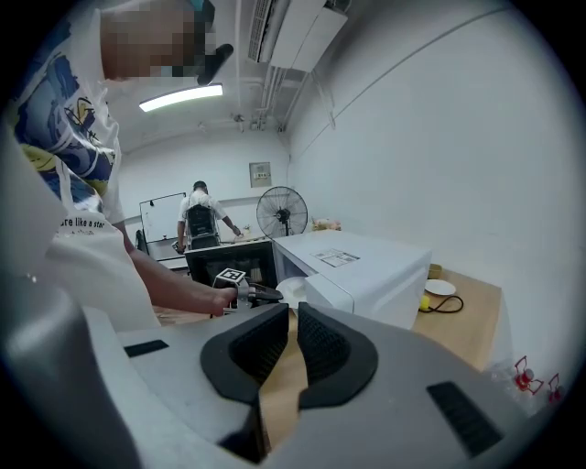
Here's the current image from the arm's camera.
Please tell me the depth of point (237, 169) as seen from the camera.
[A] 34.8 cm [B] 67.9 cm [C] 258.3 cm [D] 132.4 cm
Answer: C
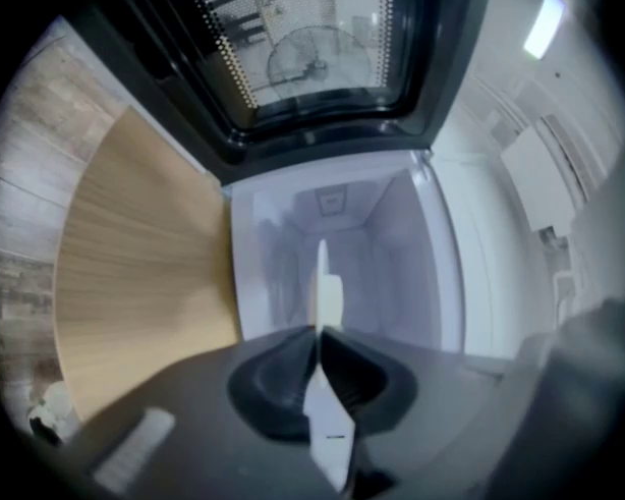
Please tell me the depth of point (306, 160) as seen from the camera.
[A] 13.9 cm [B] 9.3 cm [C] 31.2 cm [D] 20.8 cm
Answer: A
